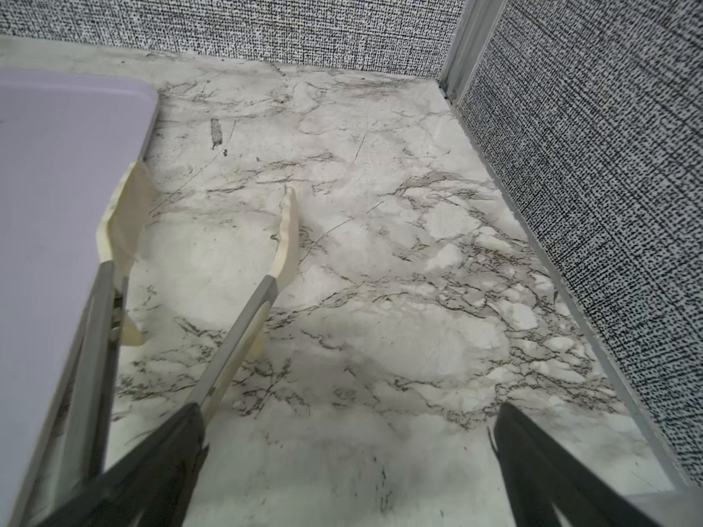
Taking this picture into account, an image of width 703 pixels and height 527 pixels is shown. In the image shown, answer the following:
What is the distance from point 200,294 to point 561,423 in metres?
0.250

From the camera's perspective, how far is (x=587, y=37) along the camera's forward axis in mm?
284

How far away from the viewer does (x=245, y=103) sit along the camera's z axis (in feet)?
1.044

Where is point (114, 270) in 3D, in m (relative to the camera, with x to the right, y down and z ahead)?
(-0.130, 0.003, 0.162)

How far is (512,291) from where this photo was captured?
245 millimetres

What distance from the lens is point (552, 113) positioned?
0.325 m

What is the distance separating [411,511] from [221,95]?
0.379 meters

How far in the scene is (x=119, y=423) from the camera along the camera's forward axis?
0.508 feet

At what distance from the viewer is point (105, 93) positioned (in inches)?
11.09

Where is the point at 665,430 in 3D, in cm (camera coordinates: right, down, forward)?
(25.8, 12.7, 24.6)

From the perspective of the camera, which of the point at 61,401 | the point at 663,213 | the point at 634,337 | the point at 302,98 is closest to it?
the point at 61,401

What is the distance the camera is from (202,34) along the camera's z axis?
1.222ft

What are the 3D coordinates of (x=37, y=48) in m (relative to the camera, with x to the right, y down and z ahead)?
(-0.338, -0.216, 0.308)

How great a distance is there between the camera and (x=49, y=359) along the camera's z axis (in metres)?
0.161

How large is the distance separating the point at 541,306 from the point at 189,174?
0.312 m

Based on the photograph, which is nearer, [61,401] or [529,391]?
[61,401]

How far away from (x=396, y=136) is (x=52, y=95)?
0.335m

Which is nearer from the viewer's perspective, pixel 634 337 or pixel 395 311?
pixel 395 311

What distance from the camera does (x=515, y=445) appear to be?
85 millimetres

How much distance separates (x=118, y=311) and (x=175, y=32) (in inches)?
14.99

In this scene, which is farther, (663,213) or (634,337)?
(634,337)

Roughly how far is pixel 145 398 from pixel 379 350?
13.7 cm

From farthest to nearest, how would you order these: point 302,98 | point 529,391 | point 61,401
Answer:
point 302,98 → point 529,391 → point 61,401
